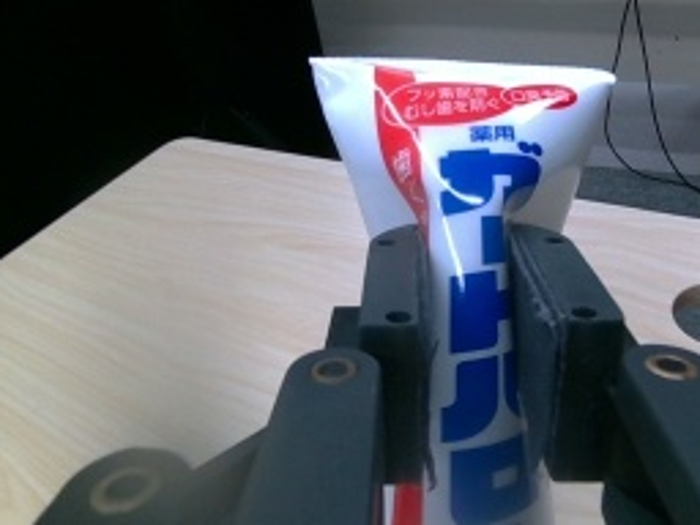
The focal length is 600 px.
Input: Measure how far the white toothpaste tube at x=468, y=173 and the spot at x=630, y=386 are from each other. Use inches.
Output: 1.7 inches.
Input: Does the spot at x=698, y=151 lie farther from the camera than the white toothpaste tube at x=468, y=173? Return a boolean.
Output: True
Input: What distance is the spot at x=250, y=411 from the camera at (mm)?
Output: 354 millimeters.
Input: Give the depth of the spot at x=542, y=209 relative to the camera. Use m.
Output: 0.106 meters.
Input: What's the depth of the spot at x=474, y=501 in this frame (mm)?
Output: 93 millimeters.
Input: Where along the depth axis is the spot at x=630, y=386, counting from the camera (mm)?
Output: 66 millimeters.
